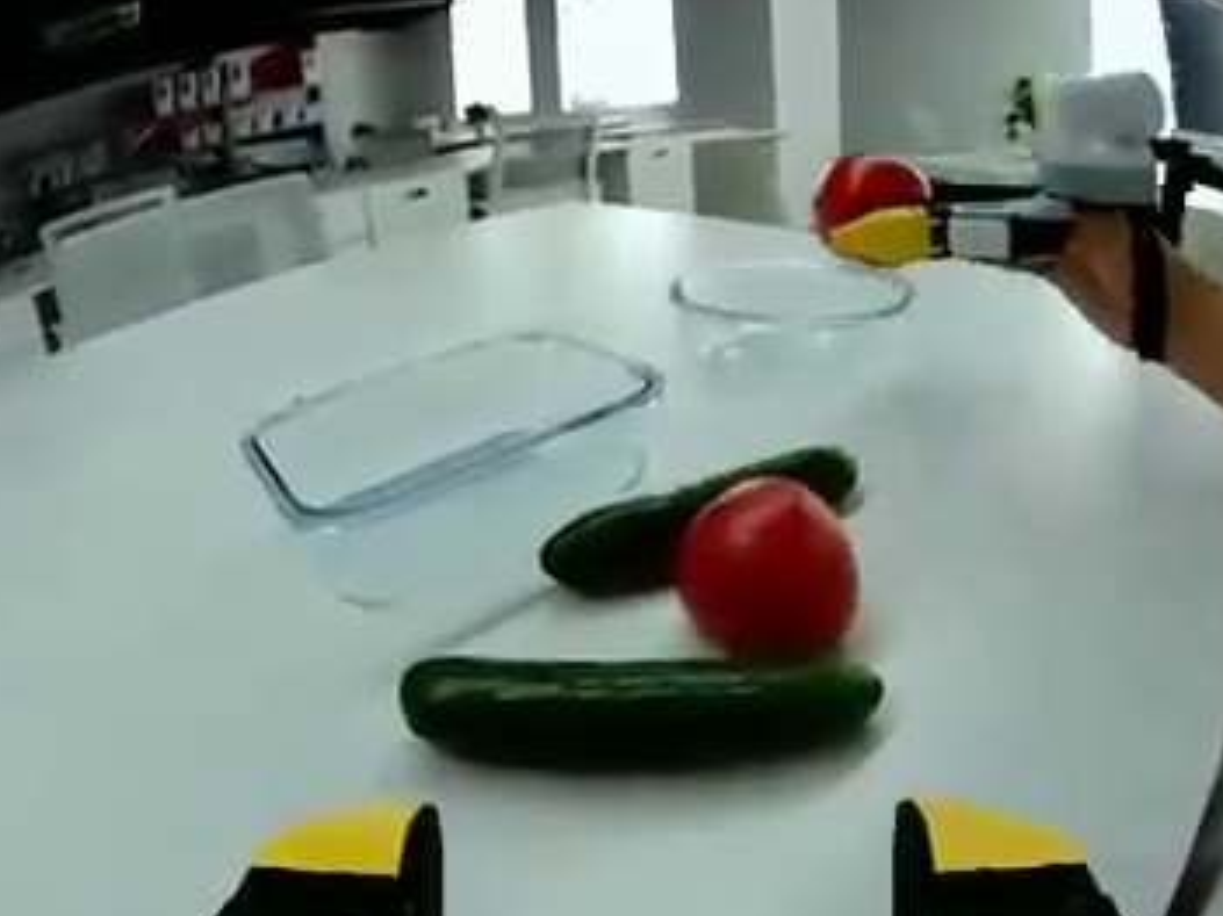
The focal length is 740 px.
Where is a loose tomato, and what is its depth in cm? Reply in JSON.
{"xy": [768, 569], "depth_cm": 24.1}
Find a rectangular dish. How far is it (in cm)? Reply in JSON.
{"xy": [454, 423], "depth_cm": 42.1}
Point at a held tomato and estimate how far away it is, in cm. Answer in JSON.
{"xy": [869, 189], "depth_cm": 39.1}
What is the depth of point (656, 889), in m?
0.184
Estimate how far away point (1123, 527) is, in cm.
32.3
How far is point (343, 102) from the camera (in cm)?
592.7
